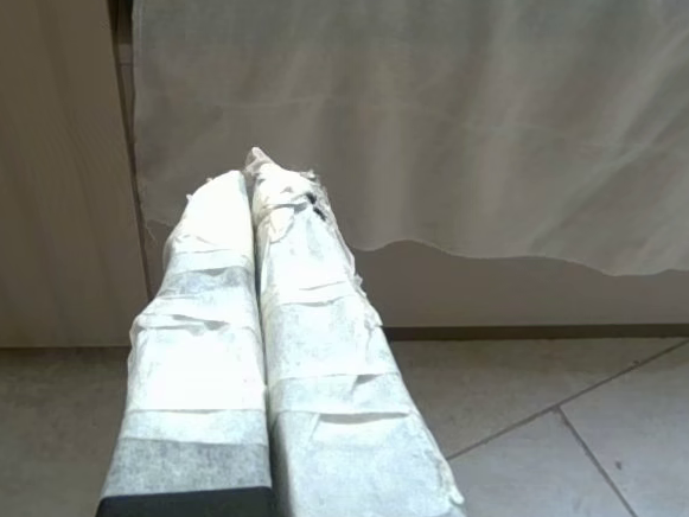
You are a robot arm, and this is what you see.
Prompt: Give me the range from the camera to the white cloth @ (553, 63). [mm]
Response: 427 millimeters

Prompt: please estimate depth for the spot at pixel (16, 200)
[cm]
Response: 46.1 centimeters

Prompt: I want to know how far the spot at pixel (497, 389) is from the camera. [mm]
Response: 754 millimeters

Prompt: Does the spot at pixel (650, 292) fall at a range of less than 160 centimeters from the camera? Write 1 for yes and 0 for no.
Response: 1

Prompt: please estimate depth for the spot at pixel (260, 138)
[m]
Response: 0.442 meters

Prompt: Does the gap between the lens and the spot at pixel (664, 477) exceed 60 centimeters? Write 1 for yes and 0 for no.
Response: 1

